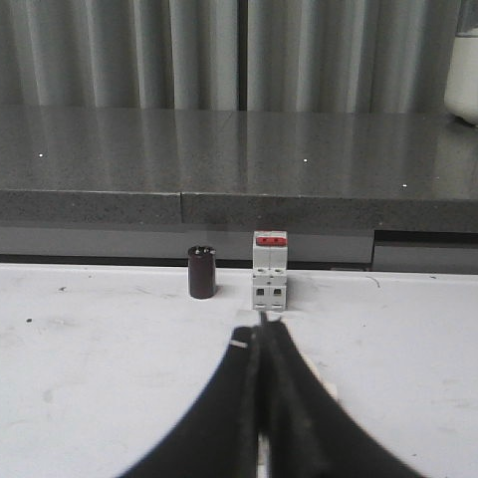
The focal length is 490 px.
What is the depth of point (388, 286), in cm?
56.1
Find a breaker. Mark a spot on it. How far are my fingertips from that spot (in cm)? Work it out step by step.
Where the fingertips would meet: at (265, 362), depth: about 11.7 cm
Breaker: at (268, 273), depth: about 49.6 cm
Ahead = object depth - fingertip depth = 49.6 - 11.7 = 37.9 cm
Right of the fingertips: about 1.3 cm
Down from the fingertips: about 1.5 cm
Total distance = sqrt(ahead^2 + right^2 + down^2) = sqrt(37.9^2 + 1.3^2 + 1.5^2) = 38.0 cm
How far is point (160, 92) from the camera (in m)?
1.06
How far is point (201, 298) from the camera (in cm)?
53.0
